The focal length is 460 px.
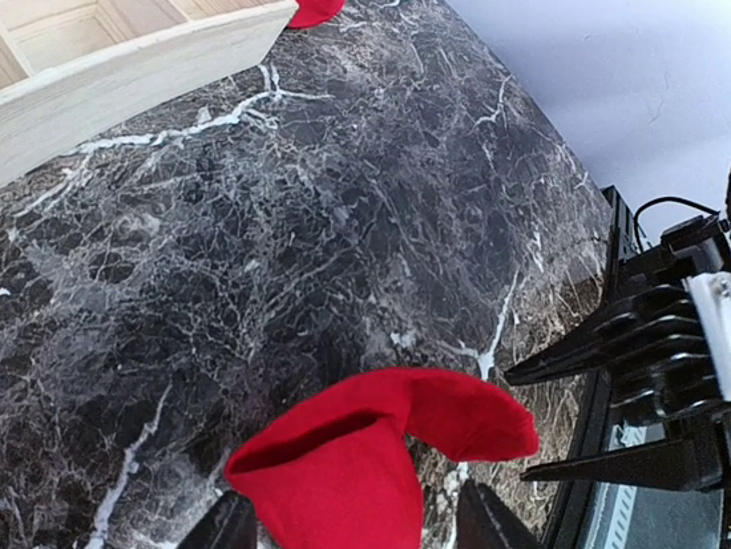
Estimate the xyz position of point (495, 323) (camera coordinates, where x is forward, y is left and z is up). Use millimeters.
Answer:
(309, -90, -34)

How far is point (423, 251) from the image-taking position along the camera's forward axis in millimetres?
291

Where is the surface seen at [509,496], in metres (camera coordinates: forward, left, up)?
(0.257, -0.092, -0.140)

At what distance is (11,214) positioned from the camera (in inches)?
5.86

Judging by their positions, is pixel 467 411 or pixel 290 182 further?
pixel 290 182

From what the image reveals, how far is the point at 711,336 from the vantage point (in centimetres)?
8.9

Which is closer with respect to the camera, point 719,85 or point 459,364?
point 459,364

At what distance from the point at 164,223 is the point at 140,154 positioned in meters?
0.039

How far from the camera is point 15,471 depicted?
118 mm

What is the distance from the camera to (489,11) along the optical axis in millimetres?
573

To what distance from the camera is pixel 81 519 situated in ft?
0.416

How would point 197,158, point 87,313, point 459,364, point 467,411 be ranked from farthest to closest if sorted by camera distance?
point 459,364 > point 197,158 > point 467,411 > point 87,313

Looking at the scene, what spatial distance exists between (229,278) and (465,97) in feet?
1.069

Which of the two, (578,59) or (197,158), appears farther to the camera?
(578,59)

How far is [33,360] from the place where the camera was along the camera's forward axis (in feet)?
0.452

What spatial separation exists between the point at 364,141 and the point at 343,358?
0.497 feet

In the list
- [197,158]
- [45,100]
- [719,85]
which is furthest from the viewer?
[719,85]

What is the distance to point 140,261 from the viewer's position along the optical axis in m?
0.180

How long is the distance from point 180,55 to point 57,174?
79 millimetres

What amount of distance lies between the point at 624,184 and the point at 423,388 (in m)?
0.615

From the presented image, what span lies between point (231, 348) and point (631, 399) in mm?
155

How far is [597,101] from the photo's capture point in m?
0.576

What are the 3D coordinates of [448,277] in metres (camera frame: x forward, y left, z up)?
(0.297, -0.055, -0.002)
